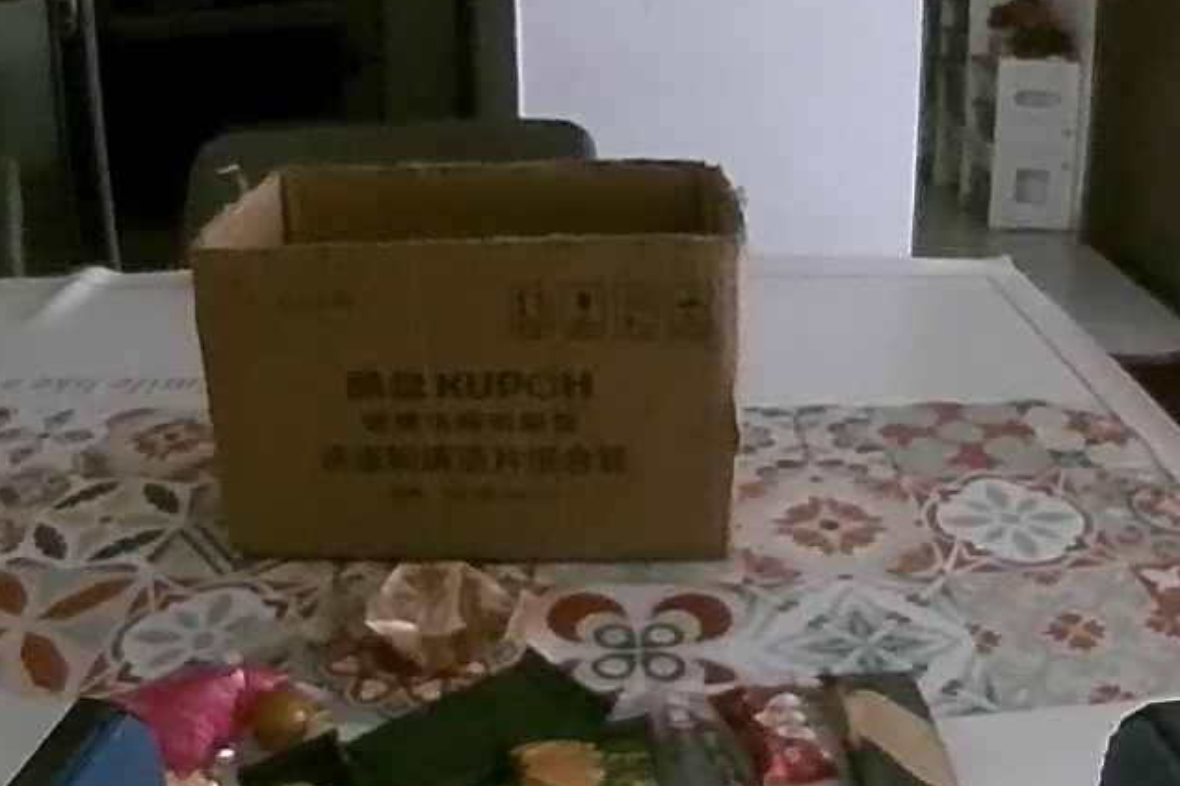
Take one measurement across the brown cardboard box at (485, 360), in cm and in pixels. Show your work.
Real size ≈ 22.3 cm
Opposite edges: (204, 364), (734, 358)
Size in the image = √((734 - 204)² + (364 - 358)²) = 530 px
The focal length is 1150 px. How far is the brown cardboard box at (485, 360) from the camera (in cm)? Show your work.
Depth = focal length × real size / size in the image = 1150 × 22.3 / 530 = 48.4 cm
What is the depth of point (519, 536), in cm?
49.9
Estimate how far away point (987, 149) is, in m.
3.67
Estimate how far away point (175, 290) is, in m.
0.90
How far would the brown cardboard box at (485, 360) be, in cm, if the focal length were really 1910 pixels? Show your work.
Depth = focal length × real size / size in the image = 1910 × 22.3 / 530 = 80.4 cm
